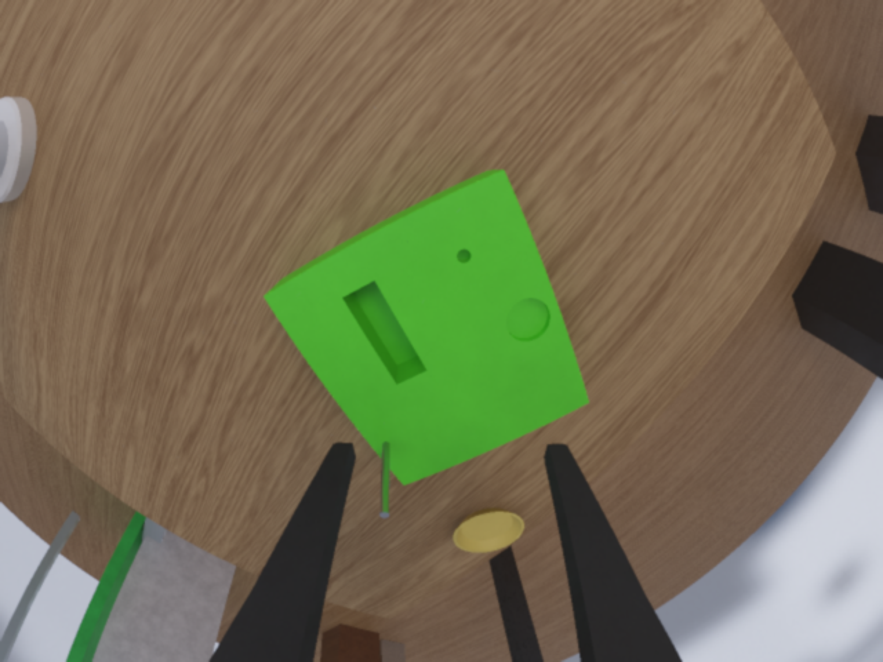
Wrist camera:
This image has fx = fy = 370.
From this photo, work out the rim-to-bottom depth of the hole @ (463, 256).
Around 0.006 m
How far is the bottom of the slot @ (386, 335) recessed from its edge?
Around 0.023 m
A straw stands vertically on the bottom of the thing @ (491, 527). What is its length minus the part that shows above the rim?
Around 0.009 m
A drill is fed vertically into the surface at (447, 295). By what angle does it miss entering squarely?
Around 0 deg
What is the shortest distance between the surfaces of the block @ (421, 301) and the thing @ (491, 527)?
Around 0.090 m
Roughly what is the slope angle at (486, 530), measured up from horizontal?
Around 0 deg
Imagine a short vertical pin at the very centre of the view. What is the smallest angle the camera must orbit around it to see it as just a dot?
Around 24 deg
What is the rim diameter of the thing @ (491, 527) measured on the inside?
Around 0.062 m
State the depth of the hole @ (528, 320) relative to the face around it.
Around 0.004 m
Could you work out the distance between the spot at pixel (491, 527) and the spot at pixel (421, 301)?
Around 0.247 m
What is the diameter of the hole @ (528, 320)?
Around 0.025 m
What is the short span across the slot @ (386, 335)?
Around 0.019 m
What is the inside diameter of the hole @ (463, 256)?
Around 0.007 m
